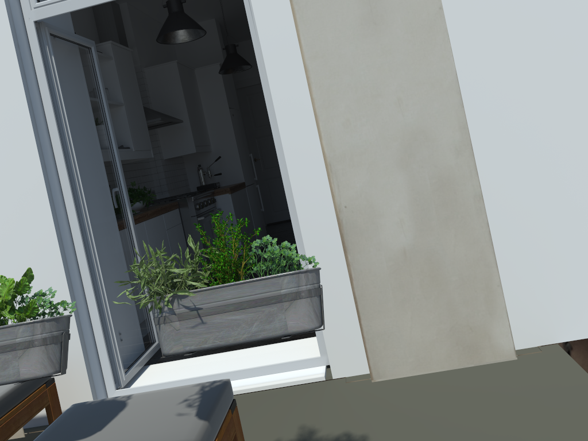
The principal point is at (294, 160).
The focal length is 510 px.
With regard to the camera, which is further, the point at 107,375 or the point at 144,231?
the point at 144,231

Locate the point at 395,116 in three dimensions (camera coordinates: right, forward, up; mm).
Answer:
(449, 2226, 193)

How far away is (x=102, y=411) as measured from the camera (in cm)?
169

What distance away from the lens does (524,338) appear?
7.50 ft

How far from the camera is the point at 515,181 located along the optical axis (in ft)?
7.44

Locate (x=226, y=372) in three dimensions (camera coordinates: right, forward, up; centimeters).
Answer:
(-34, 258, -108)

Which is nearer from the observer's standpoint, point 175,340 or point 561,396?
point 175,340

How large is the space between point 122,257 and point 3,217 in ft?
20.4

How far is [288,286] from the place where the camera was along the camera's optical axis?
4.30 feet

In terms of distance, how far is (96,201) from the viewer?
957 centimetres

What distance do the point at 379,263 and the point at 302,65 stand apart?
0.97 metres

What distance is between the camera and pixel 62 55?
35.5 feet

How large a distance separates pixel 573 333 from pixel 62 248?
246 centimetres

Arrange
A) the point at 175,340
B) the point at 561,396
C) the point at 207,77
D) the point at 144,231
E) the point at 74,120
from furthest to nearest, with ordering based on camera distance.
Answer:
the point at 74,120 > the point at 207,77 > the point at 144,231 > the point at 561,396 > the point at 175,340

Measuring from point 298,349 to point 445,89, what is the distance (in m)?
1.61

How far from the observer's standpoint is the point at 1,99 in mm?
2534

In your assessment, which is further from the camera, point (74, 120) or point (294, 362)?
point (74, 120)

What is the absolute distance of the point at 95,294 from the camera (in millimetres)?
2684

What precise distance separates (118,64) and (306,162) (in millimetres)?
2749

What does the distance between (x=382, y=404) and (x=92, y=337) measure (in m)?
1.53

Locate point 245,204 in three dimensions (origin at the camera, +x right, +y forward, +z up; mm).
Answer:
(-577, 6015, -529)

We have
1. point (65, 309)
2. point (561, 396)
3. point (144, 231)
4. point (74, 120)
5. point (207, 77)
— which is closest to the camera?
point (65, 309)

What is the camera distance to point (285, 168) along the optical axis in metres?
2.50
